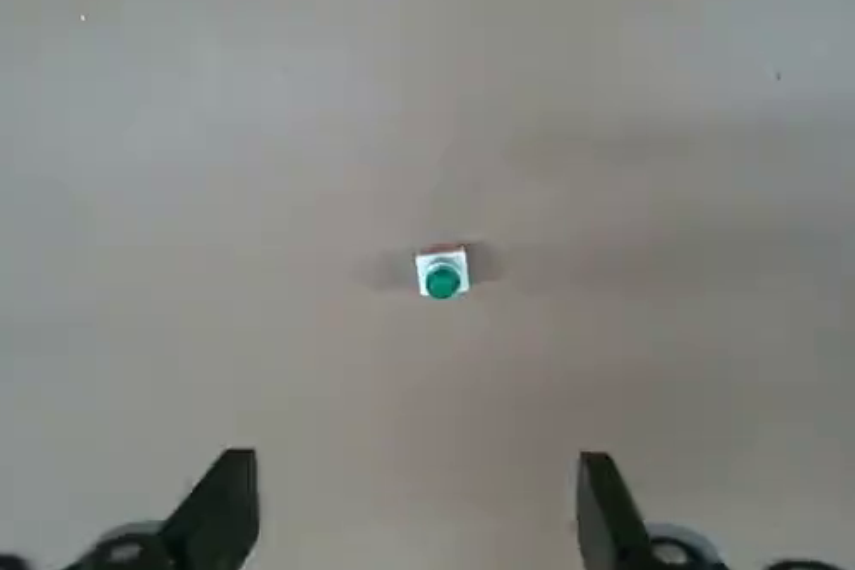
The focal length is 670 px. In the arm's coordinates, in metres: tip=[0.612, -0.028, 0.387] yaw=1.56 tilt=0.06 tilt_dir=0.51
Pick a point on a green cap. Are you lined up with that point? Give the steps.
Green cap: pixel (440, 278)
Where the gripper would land: (439, 232)
Gap right in the picture ≈ 0.001 m
Gap up in the picture ≈ -0.024 m
Picture right, in the arm's axes = (cos(yaw), sin(yaw)) = (cos(1.56), sin(1.56)) = (0.011, 1.000)
Picture up, in the arm's axes = (-sin(yaw), cos(yaw)) = (-1.000, 0.011)
Move = gap right × picture right + gap up × picture up = 0.001 × (0.011, 1.000) + (-0.024) × (-1.000, 0.011) = (0.024, 0.001) m
Goal = tip + move = (0.612, -0.028) + (0.024, 0.001) = (0.636, -0.027) m
Length of the move = √(0.024² + 0.001²) = 0.024 m
Lined up (within 0.02 m)? 0.024 ≥ 0.02, so no
